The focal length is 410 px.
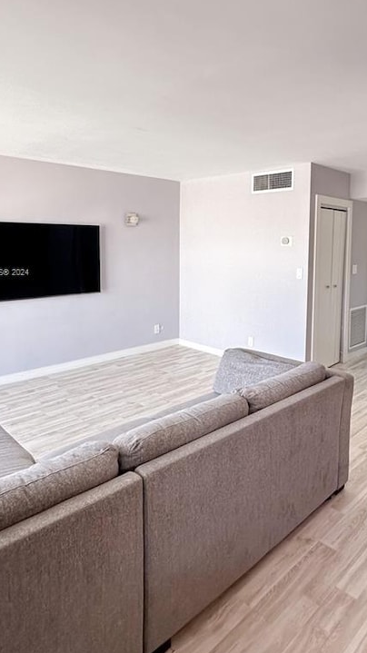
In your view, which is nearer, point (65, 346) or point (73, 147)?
point (73, 147)

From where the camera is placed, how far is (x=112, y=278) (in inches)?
207

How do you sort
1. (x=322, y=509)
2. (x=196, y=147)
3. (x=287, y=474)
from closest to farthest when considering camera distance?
(x=287, y=474) → (x=322, y=509) → (x=196, y=147)

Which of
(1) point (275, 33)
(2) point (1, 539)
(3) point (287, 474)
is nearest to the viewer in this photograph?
(2) point (1, 539)

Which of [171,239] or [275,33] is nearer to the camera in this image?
[275,33]

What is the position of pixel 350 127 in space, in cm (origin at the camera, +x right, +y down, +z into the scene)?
(127, -152, 291)

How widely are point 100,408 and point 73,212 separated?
89.8 inches

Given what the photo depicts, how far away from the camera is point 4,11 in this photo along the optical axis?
1.51 meters

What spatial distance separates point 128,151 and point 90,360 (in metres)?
2.57

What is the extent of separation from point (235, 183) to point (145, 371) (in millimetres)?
2602

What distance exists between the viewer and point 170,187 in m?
5.66

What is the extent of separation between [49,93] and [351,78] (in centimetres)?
175

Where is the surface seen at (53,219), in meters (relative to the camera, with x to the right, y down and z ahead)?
(-1.47, -1.24, 4.61)

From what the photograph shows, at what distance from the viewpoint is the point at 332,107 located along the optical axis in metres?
2.48

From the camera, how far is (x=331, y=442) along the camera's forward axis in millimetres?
2356

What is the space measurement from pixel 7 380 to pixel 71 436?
1.54 m

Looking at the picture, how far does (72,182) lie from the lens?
184 inches

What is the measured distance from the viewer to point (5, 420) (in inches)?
147

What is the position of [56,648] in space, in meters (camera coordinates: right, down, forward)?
(-0.35, 0.89, 1.30)

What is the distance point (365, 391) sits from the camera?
4.31 metres

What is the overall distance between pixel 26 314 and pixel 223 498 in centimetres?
353

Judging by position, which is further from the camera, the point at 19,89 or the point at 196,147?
the point at 196,147

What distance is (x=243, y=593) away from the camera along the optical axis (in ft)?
6.42
